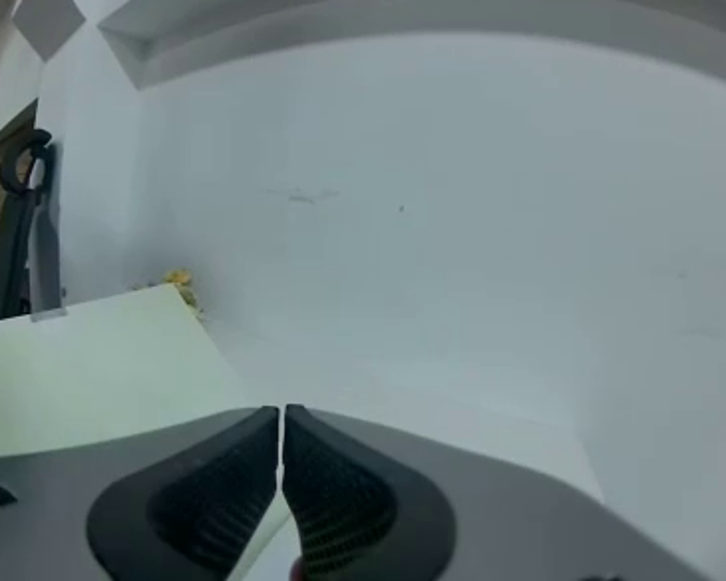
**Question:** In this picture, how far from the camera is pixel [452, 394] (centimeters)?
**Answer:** It's roughly 48.6cm from the lens.

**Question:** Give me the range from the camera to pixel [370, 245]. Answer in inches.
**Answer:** Pixel [370, 245] sits about 18.9in away.

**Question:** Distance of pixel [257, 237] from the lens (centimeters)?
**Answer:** Around 54.2cm.

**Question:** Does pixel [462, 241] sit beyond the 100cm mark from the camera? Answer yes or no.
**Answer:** no

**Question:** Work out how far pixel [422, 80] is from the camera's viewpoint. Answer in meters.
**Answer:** 0.404m, roughly.

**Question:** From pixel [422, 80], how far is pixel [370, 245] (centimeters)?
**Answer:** roughly 27.0cm

